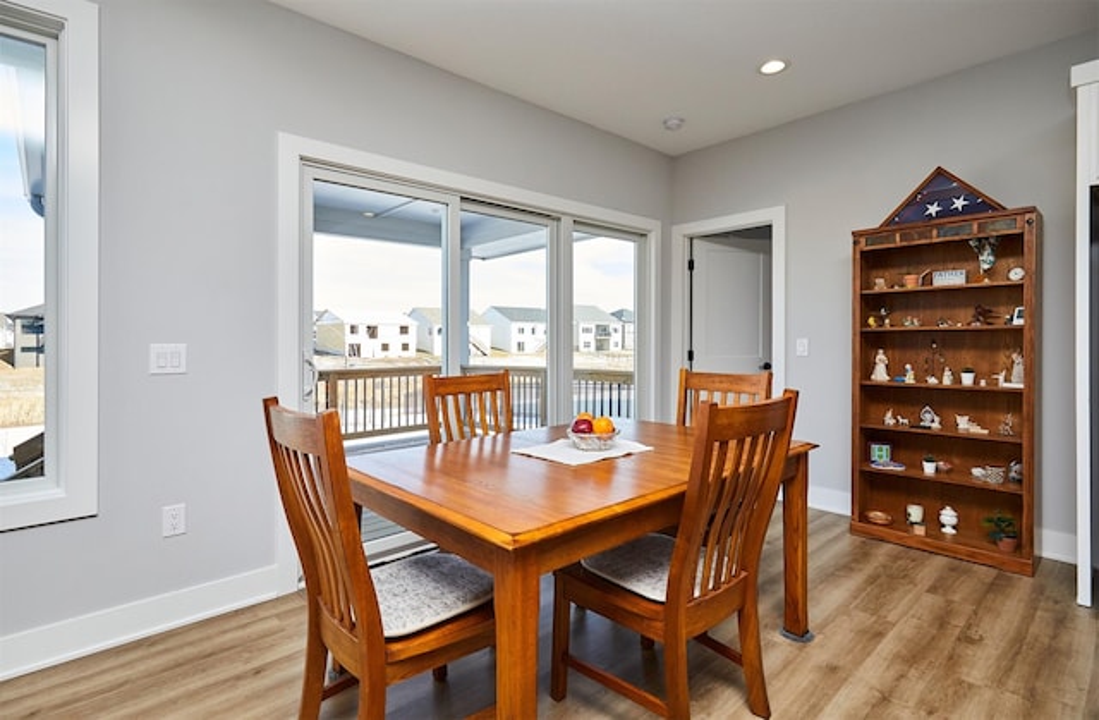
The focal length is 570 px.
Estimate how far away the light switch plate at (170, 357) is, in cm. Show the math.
Endpoints: (148, 358), (187, 358)
True size ≈ 15.5 cm
Size in pixels = 187 − 148 = 39 px
Distance from the camera = focal length × true size / size in pixels = 570 × 15.5 / 39 = 226.5 cm
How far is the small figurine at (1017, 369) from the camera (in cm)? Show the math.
Endpoints: (1018, 351), (1017, 386)
True size ≈ 17.9 cm
Size in pixels = √((1018 − 1017)² + (386 − 351)²) = 35 px
Distance from the camera = focal length × true size / size in pixels = 570 × 17.9 / 35 = 291.5 cm
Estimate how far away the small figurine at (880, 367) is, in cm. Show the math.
Endpoints: (881, 348), (880, 382)
True size ≈ 20.3 cm
Size in pixels = √((881 − 880)² + (382 − 348)²) = 34 px
Distance from the camera = focal length × true size / size in pixels = 570 × 20.3 / 34 = 340.3 cm
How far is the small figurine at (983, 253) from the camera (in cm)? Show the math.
Endpoints: (985, 237), (985, 275)
True size ≈ 20.0 cm
Size in pixels = 275 − 237 = 38 px
Distance from the camera = focal length × true size / size in pixels = 570 × 20.0 / 38 = 300.0 cm
